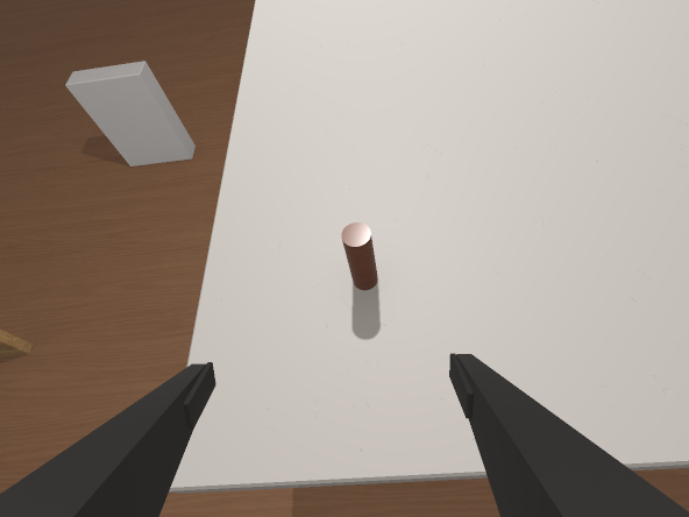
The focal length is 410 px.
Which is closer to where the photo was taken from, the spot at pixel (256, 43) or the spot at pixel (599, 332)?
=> the spot at pixel (599, 332)
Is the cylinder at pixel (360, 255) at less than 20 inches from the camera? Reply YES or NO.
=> YES
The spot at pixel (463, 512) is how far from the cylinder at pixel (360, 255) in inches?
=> around 39.8 inches
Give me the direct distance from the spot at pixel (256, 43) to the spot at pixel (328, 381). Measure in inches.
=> around 19.6 inches
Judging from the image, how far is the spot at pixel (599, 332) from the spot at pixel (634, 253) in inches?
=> around 3.2 inches
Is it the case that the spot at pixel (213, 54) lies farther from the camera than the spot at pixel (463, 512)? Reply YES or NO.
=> YES
